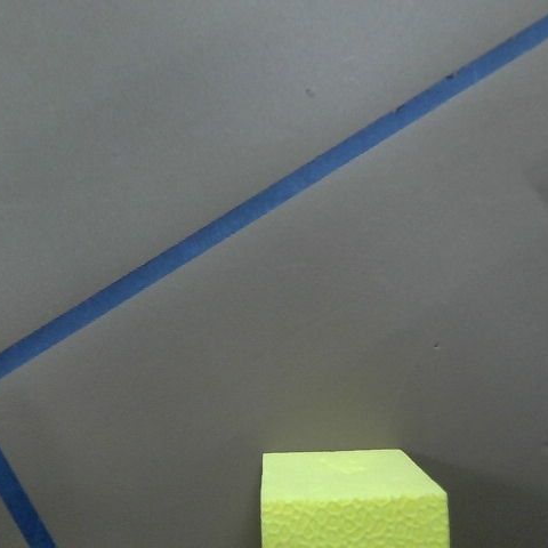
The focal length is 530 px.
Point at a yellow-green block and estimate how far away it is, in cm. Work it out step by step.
Location: (336, 499)
Edges: (262, 498), (445, 498)
Size in pixels = 445 - 262 = 183 px
Physical size ~ 5.2 cm
Distance = focal length * physical size / size in pixels = 530 * 5.2 / 183 = 15.1 cm
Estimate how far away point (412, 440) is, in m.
0.202
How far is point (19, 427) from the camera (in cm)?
19.8
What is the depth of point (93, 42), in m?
0.206
